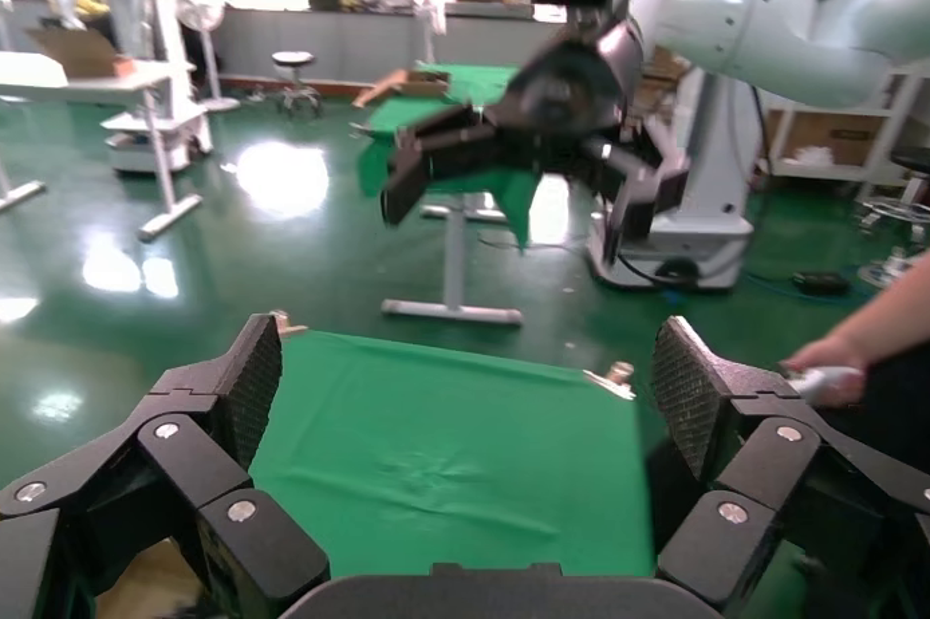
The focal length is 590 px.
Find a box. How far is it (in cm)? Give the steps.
Position in the image: (81, 48)
Edge pixels: (80, 30), (80, 78)
Apparent size = 78 - 30 = 48 px
Physical size ≈ 28.0 cm
Distance = focal length × physical size / apparent size = 590 × 28.0 / 48 = 344.2 cm
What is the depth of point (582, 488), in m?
0.822
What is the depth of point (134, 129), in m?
5.169
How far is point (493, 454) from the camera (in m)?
0.874
